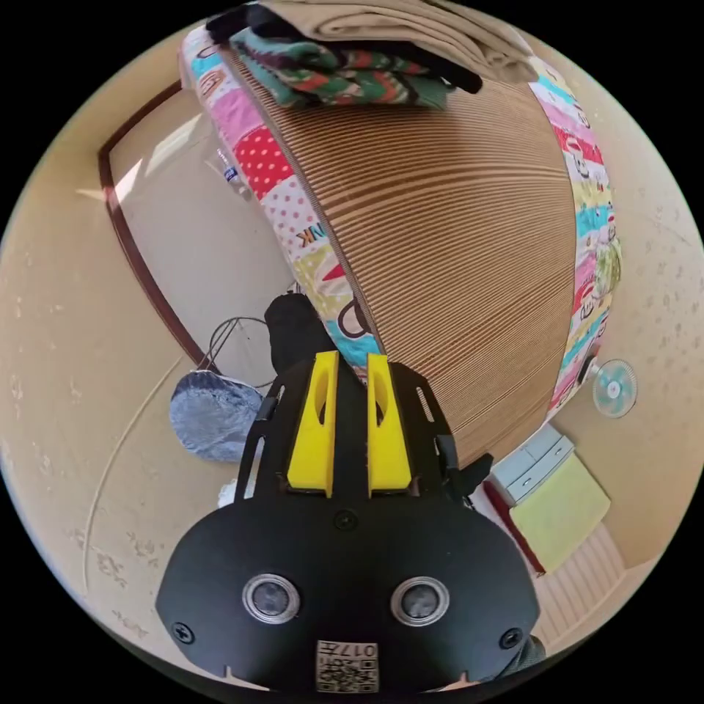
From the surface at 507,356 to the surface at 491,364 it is 3.1 inches.
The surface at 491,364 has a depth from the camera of 23.1 inches.
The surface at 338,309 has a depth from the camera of 15.9 inches.
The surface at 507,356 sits 23.3 inches from the camera.
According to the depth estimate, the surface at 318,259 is 13.8 inches from the camera.
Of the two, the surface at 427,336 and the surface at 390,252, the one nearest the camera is the surface at 390,252.
